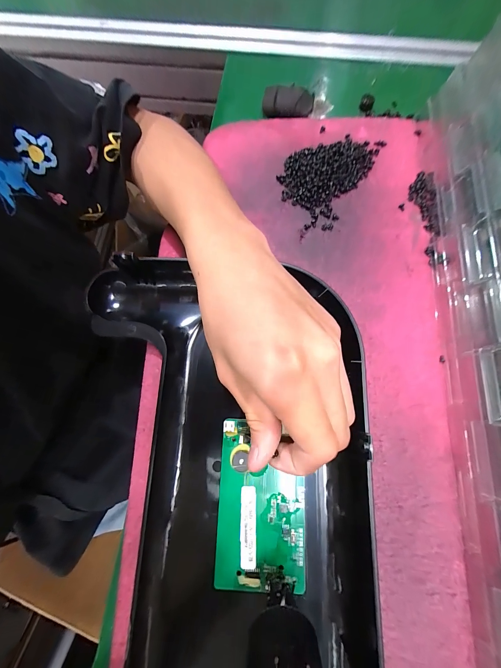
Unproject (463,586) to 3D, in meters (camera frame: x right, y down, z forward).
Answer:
(0.145, 0.172, 0.183)

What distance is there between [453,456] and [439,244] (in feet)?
0.585

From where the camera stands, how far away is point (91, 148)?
22.0cm

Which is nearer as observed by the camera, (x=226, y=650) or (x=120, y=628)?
(x=120, y=628)

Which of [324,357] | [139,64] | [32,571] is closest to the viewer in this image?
[324,357]

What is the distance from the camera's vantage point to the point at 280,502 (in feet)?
0.621

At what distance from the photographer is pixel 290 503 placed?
19.0 cm

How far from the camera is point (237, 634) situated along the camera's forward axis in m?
0.252

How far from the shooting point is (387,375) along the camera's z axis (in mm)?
217

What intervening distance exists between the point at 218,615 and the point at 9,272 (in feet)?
1.204

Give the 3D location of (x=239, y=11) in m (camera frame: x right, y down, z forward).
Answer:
(-0.017, -0.488, 0.406)

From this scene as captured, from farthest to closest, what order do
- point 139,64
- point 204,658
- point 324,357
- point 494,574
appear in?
point 139,64
point 204,658
point 494,574
point 324,357

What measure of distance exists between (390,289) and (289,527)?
0.203 metres

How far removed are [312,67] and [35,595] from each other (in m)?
0.831

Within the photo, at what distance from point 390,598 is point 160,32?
60.6cm

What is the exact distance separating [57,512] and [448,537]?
40.2 centimetres

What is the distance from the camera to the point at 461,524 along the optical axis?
0.191 m

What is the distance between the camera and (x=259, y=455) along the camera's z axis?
0.141 m

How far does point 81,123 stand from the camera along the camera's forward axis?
21.3 cm

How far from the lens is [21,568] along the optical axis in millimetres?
440

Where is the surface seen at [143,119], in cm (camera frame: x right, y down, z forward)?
(-10.1, -20.3, 25.3)

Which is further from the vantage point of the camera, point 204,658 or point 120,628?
point 204,658

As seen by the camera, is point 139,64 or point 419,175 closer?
point 419,175
